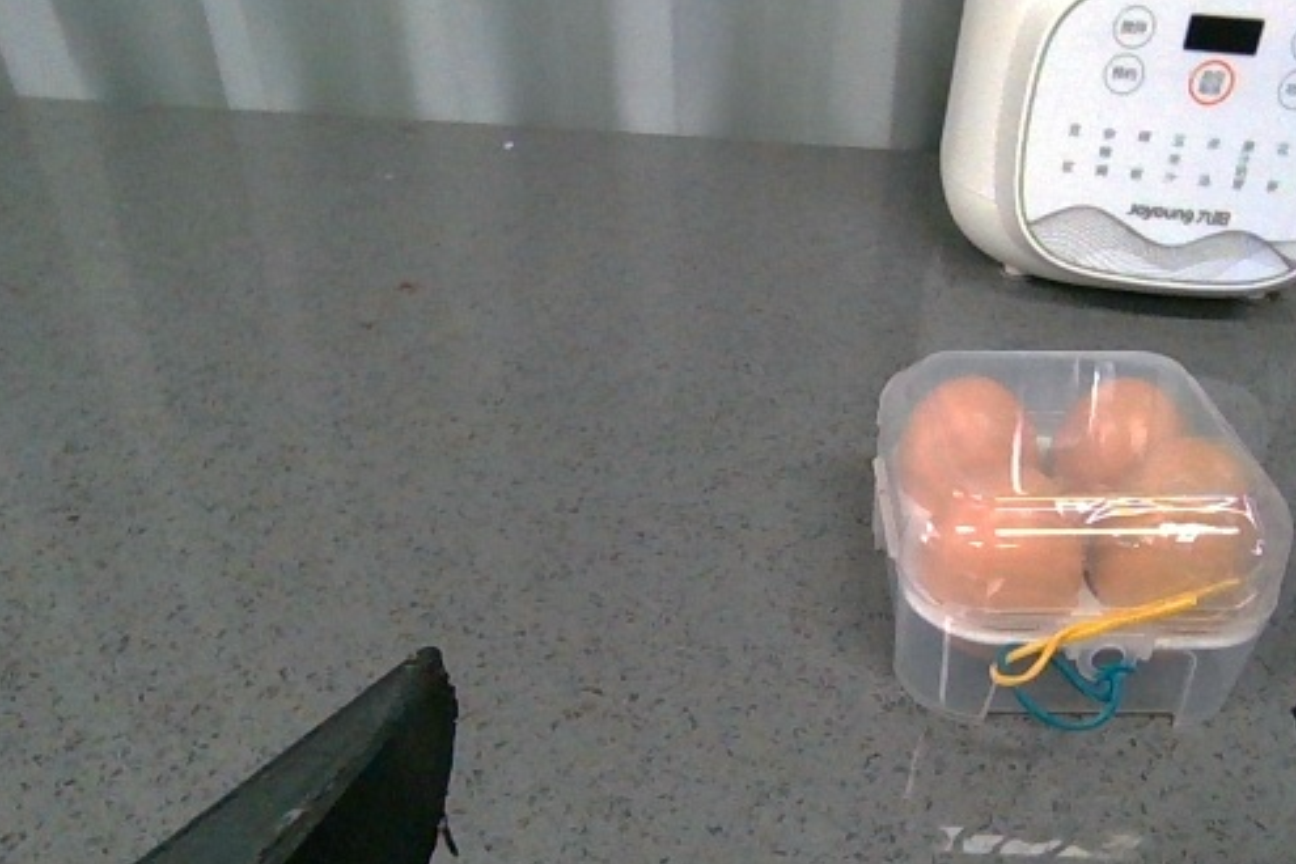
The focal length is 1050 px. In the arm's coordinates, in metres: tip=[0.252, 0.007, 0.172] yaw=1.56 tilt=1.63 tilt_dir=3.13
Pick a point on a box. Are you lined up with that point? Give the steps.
Box: at (1074, 506)
Going straight down, the gripper lands: below the image
Gap right in the image ≈ 0.065 m
Gap up in the image ≈ 0.149 m
Image right, in the arm's axes = (cos(yaw), sin(yaw)) = (cos(1.56), sin(1.56)) = (0.011, 1.000)
Image up, in the arm's axes = (-sin(yaw), cos(yaw)) = (-1.000, 0.011)
Move = gap right * image right + gap up * image up = 0.065 * (0.011, 1.000) + 0.149 * (-1.000, 0.011) = (-0.148, 0.067) m
New position = tip + move = (0.252, 0.007) + (-0.148, 0.067) = (0.104, 0.074) m
Distance to move = sqrt((-0.148)^2 + 0.067^2) = 0.162 m
Lined up (within 0.02 m)? 0.162 >= 0.02, so no
